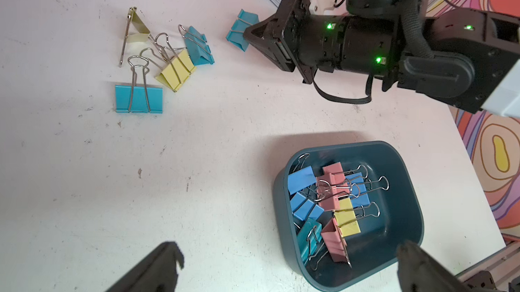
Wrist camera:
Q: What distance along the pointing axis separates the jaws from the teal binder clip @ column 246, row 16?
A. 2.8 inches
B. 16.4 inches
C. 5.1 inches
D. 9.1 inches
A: B. 16.4 inches
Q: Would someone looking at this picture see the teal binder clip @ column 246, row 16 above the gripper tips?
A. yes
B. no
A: A. yes
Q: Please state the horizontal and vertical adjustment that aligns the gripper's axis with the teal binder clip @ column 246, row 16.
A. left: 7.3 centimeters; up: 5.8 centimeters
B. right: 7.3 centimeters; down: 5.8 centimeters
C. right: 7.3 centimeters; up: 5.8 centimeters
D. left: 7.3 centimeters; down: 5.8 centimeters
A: A. left: 7.3 centimeters; up: 5.8 centimeters
